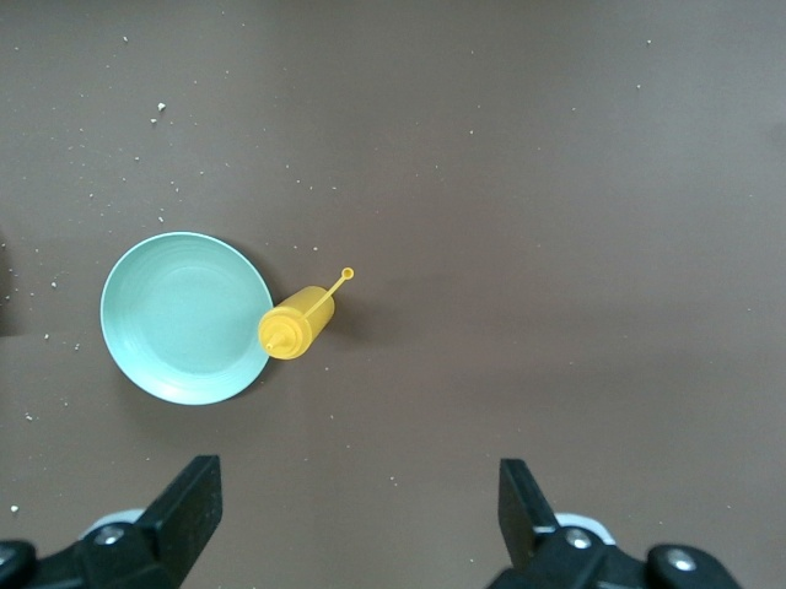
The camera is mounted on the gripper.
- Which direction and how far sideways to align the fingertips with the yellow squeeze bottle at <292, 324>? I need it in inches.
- left: 3 in
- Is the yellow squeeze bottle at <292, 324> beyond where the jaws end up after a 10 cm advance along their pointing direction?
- yes
